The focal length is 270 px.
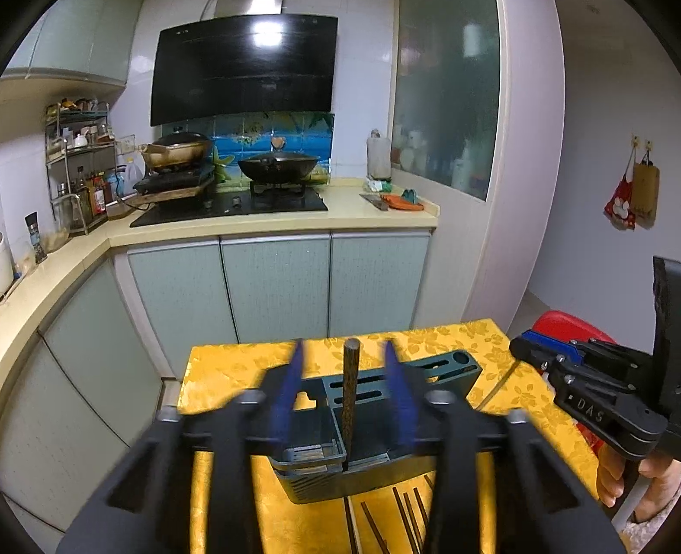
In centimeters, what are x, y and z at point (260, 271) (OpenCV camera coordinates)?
(-26.7, -1.8, 86.8)

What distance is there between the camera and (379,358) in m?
0.459

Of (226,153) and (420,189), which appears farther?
(226,153)

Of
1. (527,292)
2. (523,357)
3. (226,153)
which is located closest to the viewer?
(523,357)

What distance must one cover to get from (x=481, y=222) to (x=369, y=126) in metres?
0.850

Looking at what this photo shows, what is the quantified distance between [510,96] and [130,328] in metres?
1.488

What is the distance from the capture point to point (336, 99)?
1.112 metres

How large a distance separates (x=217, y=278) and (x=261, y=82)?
33.55 inches

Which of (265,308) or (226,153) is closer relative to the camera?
(265,308)

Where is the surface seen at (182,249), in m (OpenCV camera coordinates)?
(-0.512, -0.092, 0.756)

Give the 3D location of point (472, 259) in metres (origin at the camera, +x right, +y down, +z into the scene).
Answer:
(0.408, -0.056, 0.752)

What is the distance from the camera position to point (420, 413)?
0.070m

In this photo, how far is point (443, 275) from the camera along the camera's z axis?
0.914 meters

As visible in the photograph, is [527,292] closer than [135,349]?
No

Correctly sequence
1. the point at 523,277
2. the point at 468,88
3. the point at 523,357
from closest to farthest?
the point at 523,357, the point at 468,88, the point at 523,277

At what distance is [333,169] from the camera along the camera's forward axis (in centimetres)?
129.8

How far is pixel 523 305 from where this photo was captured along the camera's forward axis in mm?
1787

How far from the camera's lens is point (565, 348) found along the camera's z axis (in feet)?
0.481

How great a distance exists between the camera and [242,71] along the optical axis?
0.839 metres

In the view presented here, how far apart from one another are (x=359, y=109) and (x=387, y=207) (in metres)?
0.624

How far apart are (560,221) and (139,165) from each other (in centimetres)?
270.8

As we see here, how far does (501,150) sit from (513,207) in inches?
6.99

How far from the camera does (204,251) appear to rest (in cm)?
78.3
